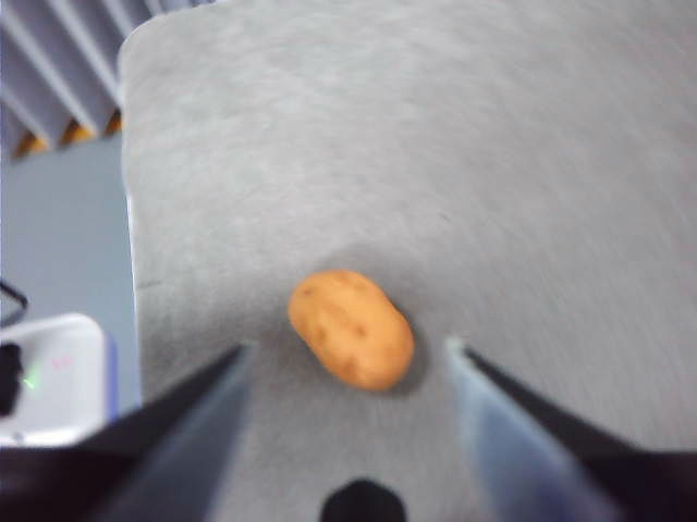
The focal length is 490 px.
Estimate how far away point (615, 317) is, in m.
0.34
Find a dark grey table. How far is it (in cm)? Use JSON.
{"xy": [522, 163], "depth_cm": 40.8}
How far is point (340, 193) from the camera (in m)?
0.41
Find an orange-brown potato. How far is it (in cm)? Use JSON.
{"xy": [351, 327], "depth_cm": 29.8}
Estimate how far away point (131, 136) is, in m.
0.45
